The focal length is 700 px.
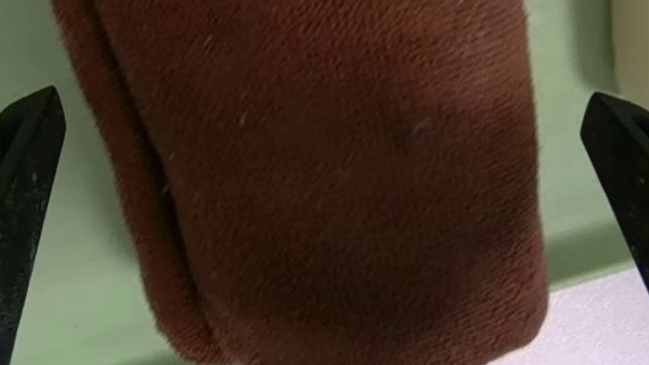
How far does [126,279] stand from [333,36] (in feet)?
0.339

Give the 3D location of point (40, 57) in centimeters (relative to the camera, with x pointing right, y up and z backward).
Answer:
(-6.6, 2.9, -15.5)

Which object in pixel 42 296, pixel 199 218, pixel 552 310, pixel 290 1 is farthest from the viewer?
pixel 552 310

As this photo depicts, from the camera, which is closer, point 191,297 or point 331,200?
point 331,200

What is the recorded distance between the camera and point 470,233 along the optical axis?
4.81 inches

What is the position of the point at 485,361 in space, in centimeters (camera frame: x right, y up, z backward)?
(3.0, -3.3, -13.7)

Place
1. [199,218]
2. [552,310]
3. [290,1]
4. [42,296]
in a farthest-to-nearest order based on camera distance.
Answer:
[552,310] > [42,296] > [199,218] > [290,1]

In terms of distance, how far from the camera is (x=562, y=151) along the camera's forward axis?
0.616 ft

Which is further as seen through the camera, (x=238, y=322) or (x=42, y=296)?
(x=42, y=296)

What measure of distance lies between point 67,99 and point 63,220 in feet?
0.103

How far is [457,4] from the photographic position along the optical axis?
0.106 m

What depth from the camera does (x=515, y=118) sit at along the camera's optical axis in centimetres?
12.0

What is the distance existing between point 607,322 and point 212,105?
0.498 feet

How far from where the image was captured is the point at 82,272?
17.7 cm

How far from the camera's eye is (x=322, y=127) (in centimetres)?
11.0

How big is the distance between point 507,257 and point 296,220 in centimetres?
4.0

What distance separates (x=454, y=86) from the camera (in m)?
0.110

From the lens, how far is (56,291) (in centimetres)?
17.7

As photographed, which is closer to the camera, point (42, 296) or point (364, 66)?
point (364, 66)

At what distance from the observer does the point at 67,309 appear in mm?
179

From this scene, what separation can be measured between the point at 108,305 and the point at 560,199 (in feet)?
0.404

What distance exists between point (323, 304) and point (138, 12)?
58 mm

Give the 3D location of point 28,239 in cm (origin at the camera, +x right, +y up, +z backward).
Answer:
(-4.3, -0.8, -9.9)
